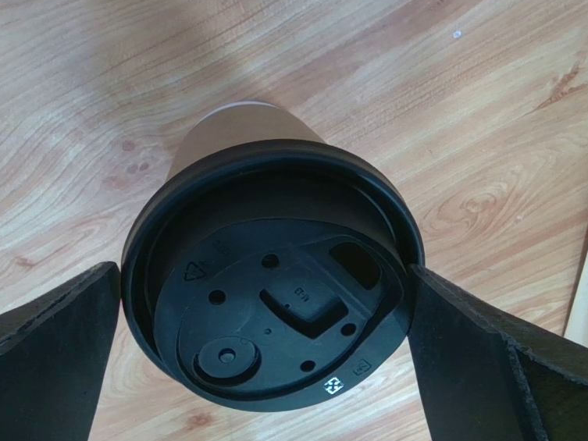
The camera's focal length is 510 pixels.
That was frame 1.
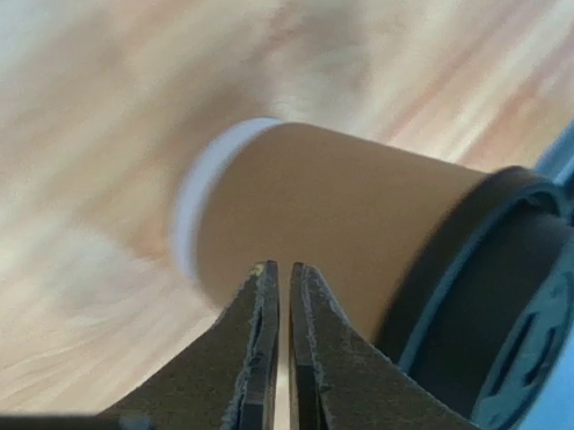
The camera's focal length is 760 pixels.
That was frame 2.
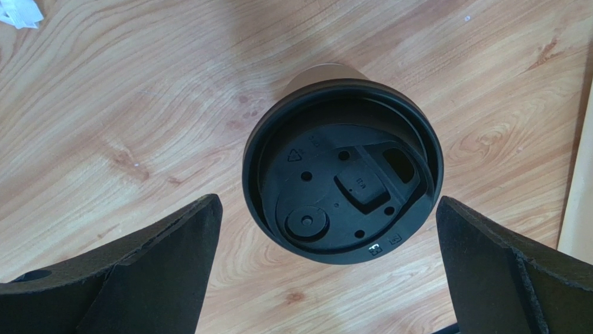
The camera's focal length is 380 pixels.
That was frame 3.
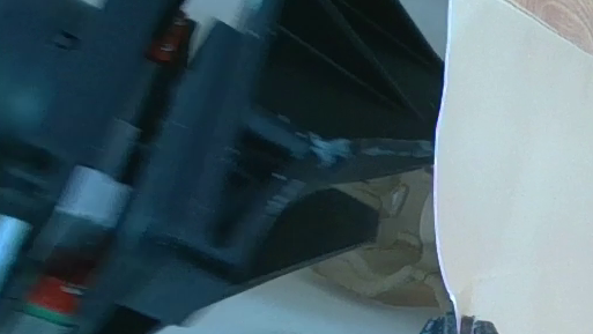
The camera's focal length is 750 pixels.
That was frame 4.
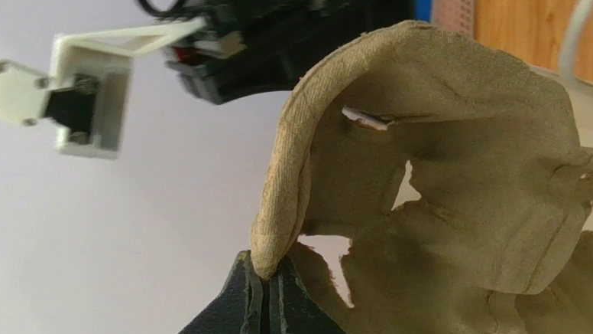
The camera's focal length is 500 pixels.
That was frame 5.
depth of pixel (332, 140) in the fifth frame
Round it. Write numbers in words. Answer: Fifteen centimetres
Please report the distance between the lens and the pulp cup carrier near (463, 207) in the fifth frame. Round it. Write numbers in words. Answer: Sixteen centimetres
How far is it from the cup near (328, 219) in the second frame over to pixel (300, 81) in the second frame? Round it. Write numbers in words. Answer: Eight centimetres
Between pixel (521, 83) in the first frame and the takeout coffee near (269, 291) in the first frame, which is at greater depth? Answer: Pixel (521, 83) in the first frame
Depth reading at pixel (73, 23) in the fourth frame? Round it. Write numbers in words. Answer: Sixteen centimetres
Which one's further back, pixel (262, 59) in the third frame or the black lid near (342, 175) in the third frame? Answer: Pixel (262, 59) in the third frame
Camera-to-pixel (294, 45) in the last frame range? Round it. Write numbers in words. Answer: Twenty centimetres
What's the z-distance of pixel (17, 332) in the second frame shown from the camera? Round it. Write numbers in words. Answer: Twenty centimetres
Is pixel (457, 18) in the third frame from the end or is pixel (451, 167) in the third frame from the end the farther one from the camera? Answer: Pixel (451, 167) in the third frame from the end
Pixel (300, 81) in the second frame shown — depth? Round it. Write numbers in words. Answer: Twenty-five centimetres
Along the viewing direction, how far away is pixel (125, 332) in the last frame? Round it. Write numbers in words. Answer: Sixty-seven centimetres
